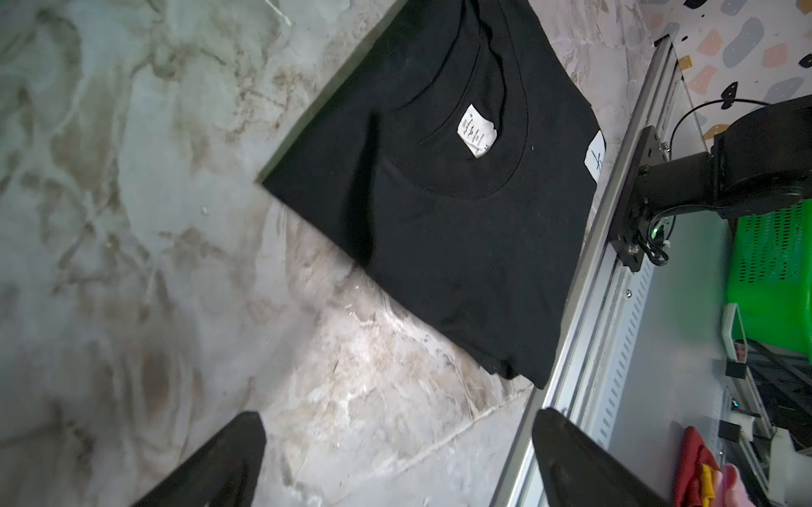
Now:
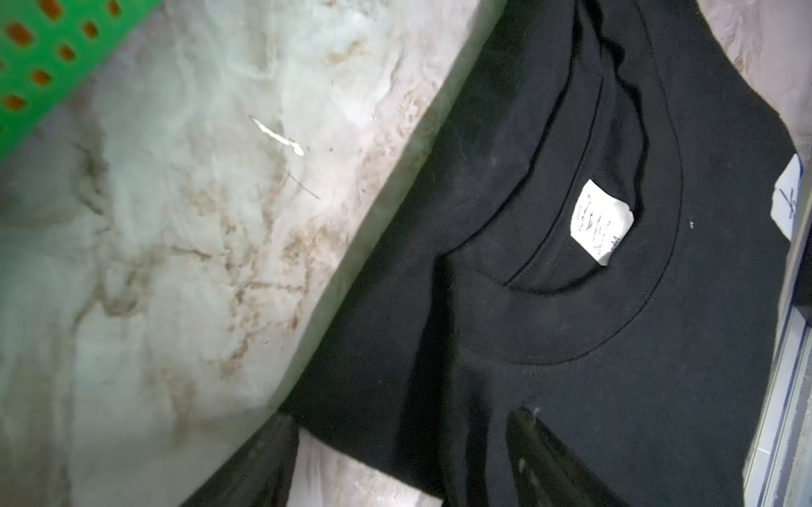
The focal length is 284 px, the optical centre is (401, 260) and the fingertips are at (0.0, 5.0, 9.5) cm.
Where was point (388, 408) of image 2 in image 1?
[336, 189]
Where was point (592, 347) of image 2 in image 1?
[467, 198]
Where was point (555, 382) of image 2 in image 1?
[442, 208]
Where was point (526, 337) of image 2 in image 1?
[424, 172]
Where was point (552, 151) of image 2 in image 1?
[447, 76]
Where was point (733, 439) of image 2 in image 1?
[554, 282]
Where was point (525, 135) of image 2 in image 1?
[430, 59]
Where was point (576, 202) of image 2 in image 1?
[463, 116]
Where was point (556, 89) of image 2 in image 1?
[450, 38]
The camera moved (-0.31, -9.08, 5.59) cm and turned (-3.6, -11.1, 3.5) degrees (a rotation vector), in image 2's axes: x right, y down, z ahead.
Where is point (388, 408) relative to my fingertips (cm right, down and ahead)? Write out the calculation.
Same point in image 1: (336, 189)
Lens distortion: small
Corrected for the turn = (336, 189) rotated by (3.6, 11.1, -3.5) degrees = (387, 174)
Parallax in y = 174 − 408 = -234 px
Pixels from centre = 174 − 260 = -86 px
Depth = (focal length × move down − pixels from centre × move ahead) ÷ parallax = (284 × (-9.08) − (-86) × 5.59) ÷ (-234) = (-2578.72 − (-480.74)) ÷ (-234) = -2097.98 ÷ (-234) = 9.0 cm
Right of the camera ≈ -0.4 cm
Down from the camera ≈ 4.4 cm
Offset = (right, down, depth) − fingertips = (-0.4, 4.4, 9.0) − (0.0, 5.0, 9.5) = (-0.4, -0.6, -0.5) cm
Is that point where the fingertips would close? yes
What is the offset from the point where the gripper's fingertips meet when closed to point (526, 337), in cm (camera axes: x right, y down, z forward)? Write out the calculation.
Same point in image 1: (424, 172)
Lens distortion: small, but non-square pixels can throw off triangulation
Depth ≈ 11.3 cm
Right of the camera ≈ 4.9 cm
Down from the camera ≈ 2.9 cm
Offset = (right, down, depth) − fingertips = (4.9, 2.9, 11.3) − (0.0, 5.0, 9.5) = (4.9, -2.1, 1.8) cm
Is that point where the fingertips would close? no
